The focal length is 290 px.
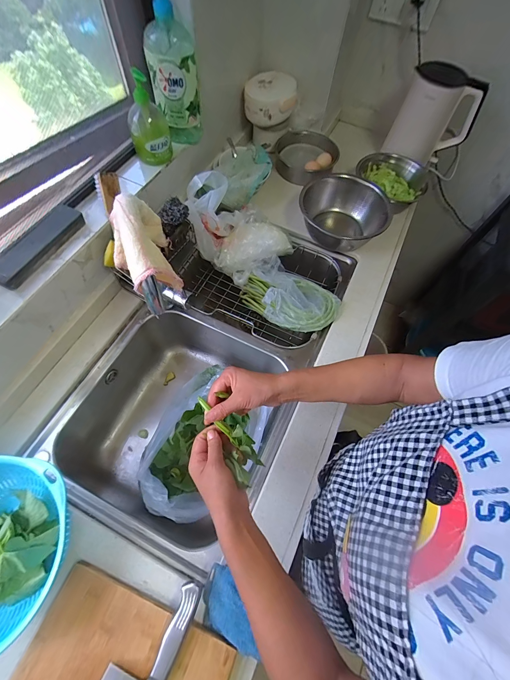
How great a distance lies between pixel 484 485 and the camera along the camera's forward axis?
224 millimetres

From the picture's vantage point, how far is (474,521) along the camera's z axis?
0.708ft

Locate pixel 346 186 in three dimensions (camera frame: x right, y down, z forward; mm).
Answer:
(264, -444, 841)

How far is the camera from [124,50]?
2.134 feet

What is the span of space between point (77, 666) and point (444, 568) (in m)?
0.526

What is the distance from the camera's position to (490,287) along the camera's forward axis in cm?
134.8

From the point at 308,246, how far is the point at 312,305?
0.233 meters

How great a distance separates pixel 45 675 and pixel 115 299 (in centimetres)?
63.5

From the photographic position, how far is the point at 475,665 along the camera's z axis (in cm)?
17.4

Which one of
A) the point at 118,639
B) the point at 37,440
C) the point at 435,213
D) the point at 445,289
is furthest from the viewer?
the point at 445,289

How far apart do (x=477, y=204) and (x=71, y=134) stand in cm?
146.2

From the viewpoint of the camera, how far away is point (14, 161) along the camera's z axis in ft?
2.024

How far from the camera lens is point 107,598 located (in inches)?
17.46

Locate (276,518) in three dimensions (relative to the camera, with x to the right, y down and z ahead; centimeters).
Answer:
(3.9, 31.8, 51.9)

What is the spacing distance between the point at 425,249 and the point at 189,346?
1.263 metres

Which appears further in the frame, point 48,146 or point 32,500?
point 48,146

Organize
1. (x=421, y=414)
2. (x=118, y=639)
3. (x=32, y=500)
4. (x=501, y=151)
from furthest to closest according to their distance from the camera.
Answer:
(x=501, y=151), (x=32, y=500), (x=118, y=639), (x=421, y=414)

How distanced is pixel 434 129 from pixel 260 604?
1385 millimetres

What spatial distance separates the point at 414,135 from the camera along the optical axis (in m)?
1.053

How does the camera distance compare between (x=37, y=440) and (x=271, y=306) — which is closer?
(x=37, y=440)

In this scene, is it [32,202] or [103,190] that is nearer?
[103,190]

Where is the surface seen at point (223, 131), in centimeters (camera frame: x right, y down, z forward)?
(-10.5, -68.5, 95.6)

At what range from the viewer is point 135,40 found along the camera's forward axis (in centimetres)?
63.8
